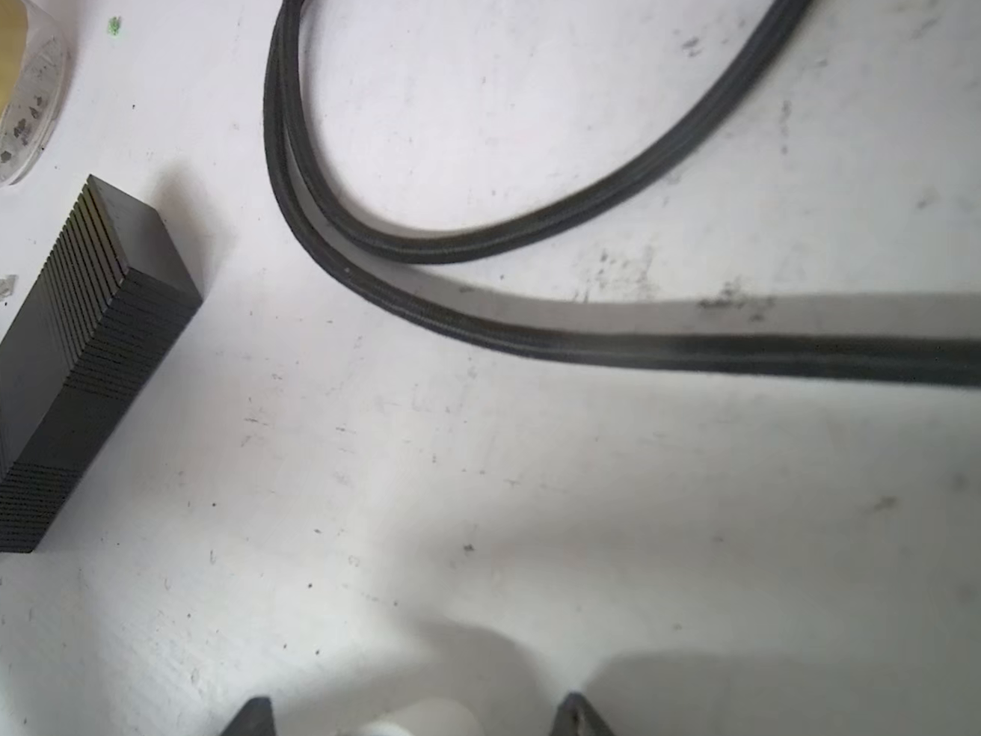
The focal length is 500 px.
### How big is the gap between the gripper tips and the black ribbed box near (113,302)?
16.0 cm.

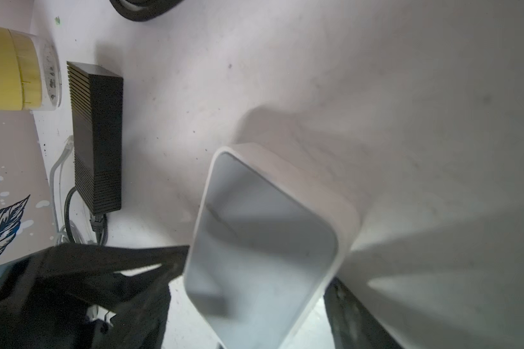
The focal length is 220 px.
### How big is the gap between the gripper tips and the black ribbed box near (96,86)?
20.1 cm.

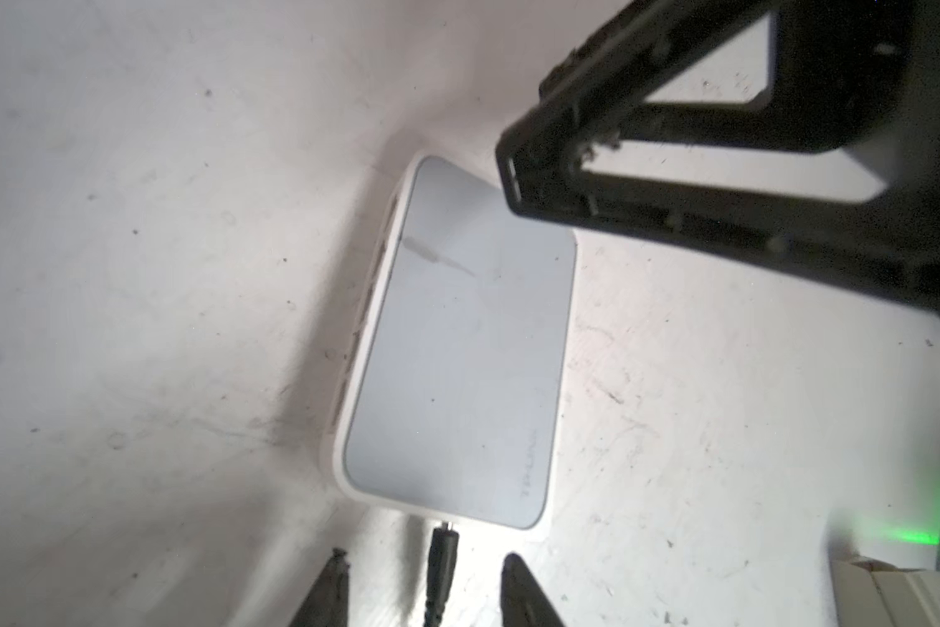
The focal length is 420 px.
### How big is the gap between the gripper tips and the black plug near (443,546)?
3.5 cm.

